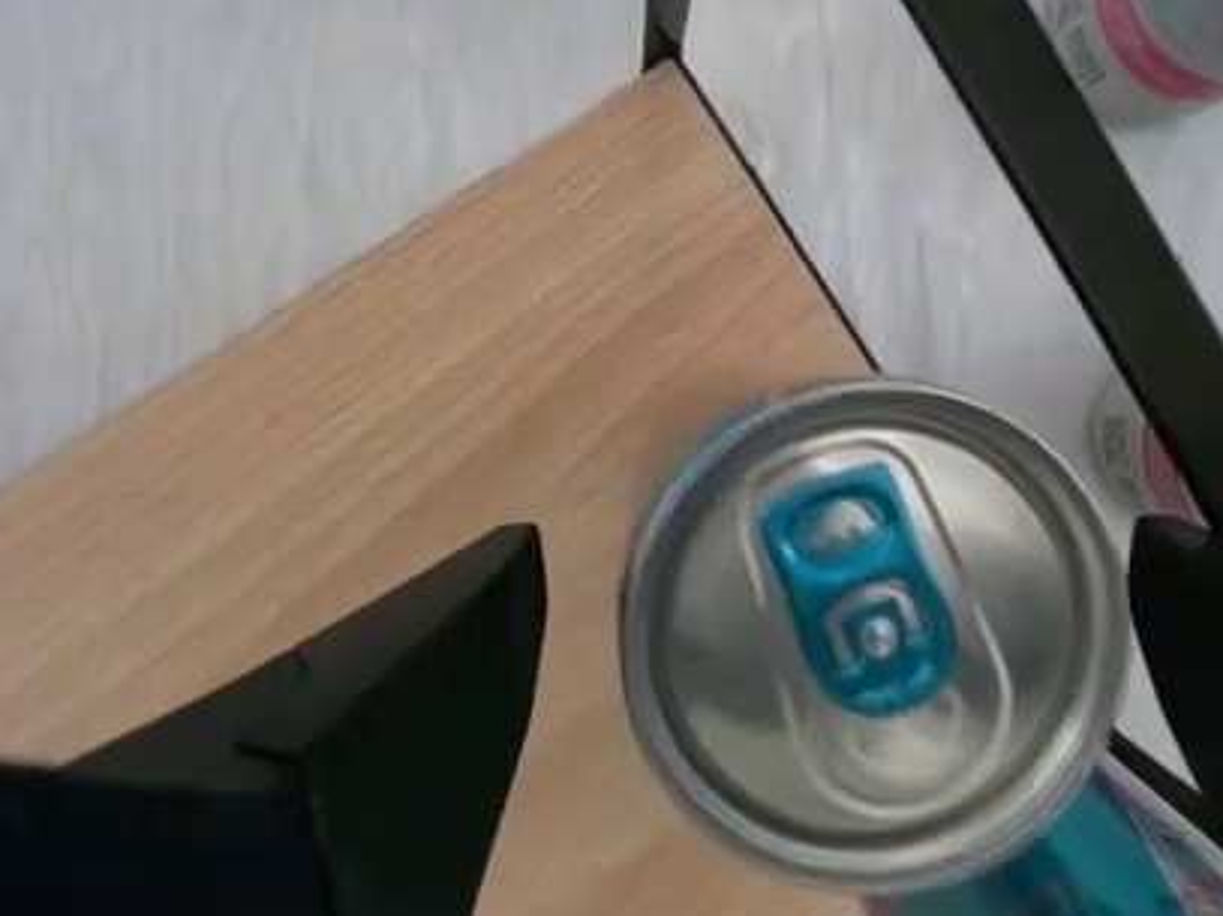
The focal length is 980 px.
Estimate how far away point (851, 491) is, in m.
0.101
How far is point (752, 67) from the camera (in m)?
0.270
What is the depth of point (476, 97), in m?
0.263
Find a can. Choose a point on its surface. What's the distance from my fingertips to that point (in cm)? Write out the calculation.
Where the fingertips would meet: at (836, 586), depth ≈ 10.9 cm
Can: at (875, 608), depth ≈ 10.1 cm
Forward = object depth - fingertip depth = 10.1 - 10.9 = -0.8 cm
Right of the fingertips ≈ 0.3 cm
Down from the fingertips ≈ 0.1 cm
Total distance = √(forward² + right² + down²) = √((-0.8)² + 0.3² + 0.1²) = 0.9 cm
